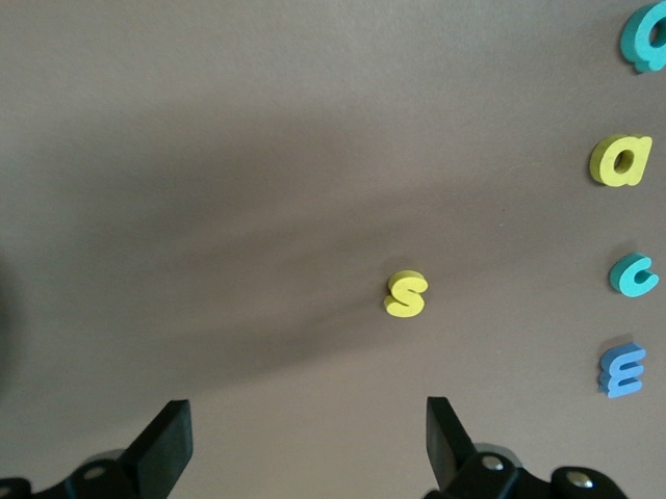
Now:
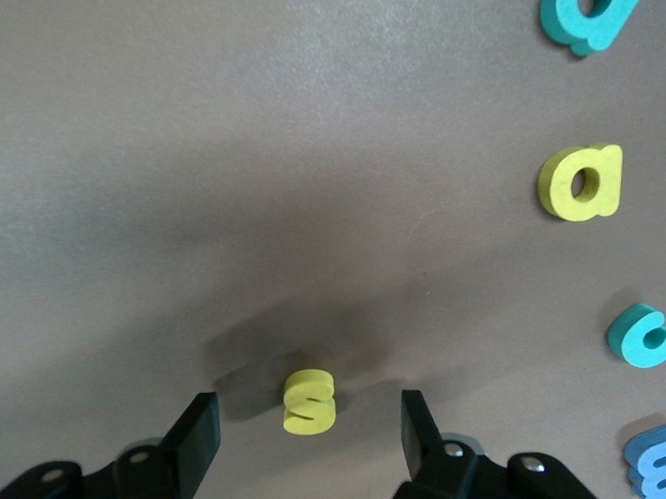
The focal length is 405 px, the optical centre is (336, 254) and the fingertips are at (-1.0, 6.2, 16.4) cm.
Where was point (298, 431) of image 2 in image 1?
[396, 314]
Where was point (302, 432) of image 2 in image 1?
[398, 315]
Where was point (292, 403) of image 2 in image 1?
[397, 292]
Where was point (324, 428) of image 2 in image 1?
[414, 313]
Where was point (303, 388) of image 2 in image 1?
[406, 281]
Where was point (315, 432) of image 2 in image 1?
[407, 316]
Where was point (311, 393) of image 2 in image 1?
[412, 286]
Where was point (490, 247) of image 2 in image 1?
[549, 198]
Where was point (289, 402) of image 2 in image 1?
[395, 291]
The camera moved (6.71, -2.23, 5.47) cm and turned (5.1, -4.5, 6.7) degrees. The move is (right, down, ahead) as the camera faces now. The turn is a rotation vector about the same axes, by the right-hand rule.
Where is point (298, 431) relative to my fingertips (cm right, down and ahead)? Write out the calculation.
Match in image 1: (396, 314)
Lens distortion: small
Corrected for the turn = (396, 314) rotated by (-5.1, 4.5, -6.7) degrees = (439, 343)
Parallax in x = 439 - 298 = 141 px
Pixels from centre = 439 - 336 = 103 px
Depth = (focal length × move right - pixels from centre × move ahead) / parallax = (405 × 6.71 - 103 × 5.47) / 141 = (2717.55 - 563.41) / 141 = 2154.14 / 141 = 15.3 cm
Right of the camera = (x - centre x) × depth / focal length = (298 - 336) × 15.3 / 405 = -1.4 cm
Down from the camera = (y - centre y) × depth / focal length = (431 - 254) × 15.3 / 405 = 6.7 cm
Offset = (right, down, depth) - fingertips = (-1.4, 6.7, 15.3) - (-1.0, 6.2, 16.4) = (-0.4, 0.5, -1.1) cm
Between the fingers? yes
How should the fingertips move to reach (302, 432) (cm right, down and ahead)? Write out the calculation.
Match in image 1: (398, 315)
Lens distortion: small
Corrected for the turn = (398, 315) rotated by (-5.1, 4.5, -6.7) degrees = (441, 344)
Parallax in x = 441 - 302 = 139 px
Pixels from centre = 441 - 336 = 105 px
Depth = (focal length × move right - pixels from centre × move ahead) / parallax = (405 × 6.71 - 105 × 5.47) / 139 = (2717.55 - 574.35) / 139 = 2143.2 / 139 = 15.4 cm
Right of the camera = (x - centre x) × depth / focal length = (302 - 336) × 15.4 / 405 = -1.3 cm
Down from the camera = (y - centre y) × depth / focal length = (432 - 254) × 15.4 / 405 = 6.8 cm
Offset = (right, down, depth) - fingertips = (-1.3, 6.8, 15.4) - (-1.0, 6.2, 16.4) = (-0.3, 0.6, -1.0) cm
Between the fingers? yes
